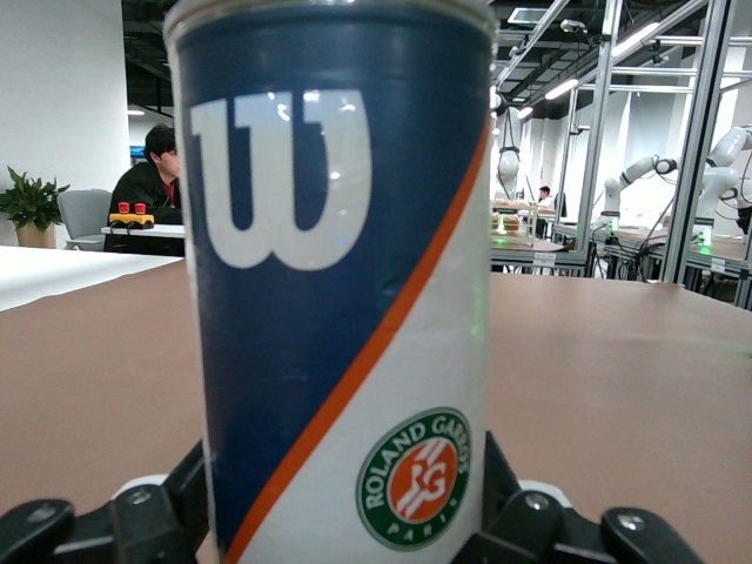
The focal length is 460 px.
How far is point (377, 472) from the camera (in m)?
0.09
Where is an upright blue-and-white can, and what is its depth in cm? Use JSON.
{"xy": [341, 282], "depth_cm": 8.1}
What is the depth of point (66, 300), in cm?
68.5
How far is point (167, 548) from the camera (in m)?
0.08
